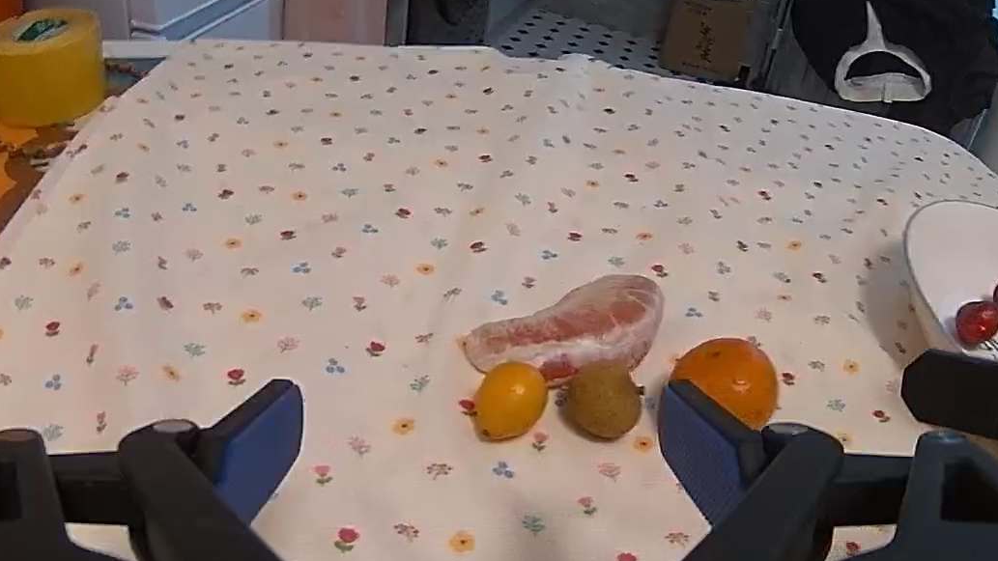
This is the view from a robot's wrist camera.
Q: Suppose a toss meant for the yellow tape roll hit the small yellow fruit seen at (x=509, y=402) instead. Did it go wide to the right or left of the target, as seen by the camera?
A) left
B) right
A: B
Q: If a horizontal line sweeps up the photo from its bottom edge, which would it touch first, the yellow tape roll or the small yellow fruit seen at (x=509, y=402)?
A) the yellow tape roll
B) the small yellow fruit
A: B
Q: After flipping this image so left swaps with right, is the yellow tape roll on the left or right?
A) left
B) right
A: B
Q: Is the statement that the small yellow fruit seen at (x=509, y=402) outsizes the yellow tape roll in real life untrue?
A) yes
B) no
A: A
Q: If a slot were cut just big enough for the small yellow fruit seen at (x=509, y=402) to pass through lying flat, could the yellow tape roll also pass through it?
A) yes
B) no
A: B
Q: First claim: the yellow tape roll is closer to the camera than the small yellow fruit seen at (x=509, y=402). Second claim: the small yellow fruit seen at (x=509, y=402) is closer to the camera than the yellow tape roll. Which should be accepted, the second claim or the first claim?
A) the second claim
B) the first claim
A: A
